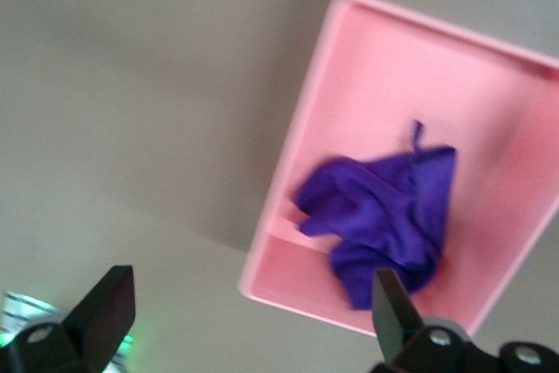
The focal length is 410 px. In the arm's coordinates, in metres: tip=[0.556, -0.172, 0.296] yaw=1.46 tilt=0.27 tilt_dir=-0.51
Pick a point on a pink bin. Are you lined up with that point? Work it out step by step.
Pink bin: pixel (527, 116)
Going straight down, the gripper lands at: (302, 84)
Gap right in the image: about 0.239 m
Gap up in the image: about -0.030 m
Image right, in the arm's axes = (cos(yaw), sin(yaw)) = (cos(1.46), sin(1.46)) = (0.111, 0.994)
Image up, in the arm's axes = (-sin(yaw), cos(yaw)) = (-0.994, 0.111)
Move = gap right * image right + gap up * image up = 0.239 * (0.111, 0.994) + (-0.030) * (-0.994, 0.111) = (0.056, 0.234) m
Goal = tip + move = (0.556, -0.172) + (0.056, 0.234) = (0.612, 0.062) m
Length of the move = sqrt(0.056^2 + 0.234^2) = 0.241 m
Lined up (within 0.02 m)? 0.241 >= 0.02, so no
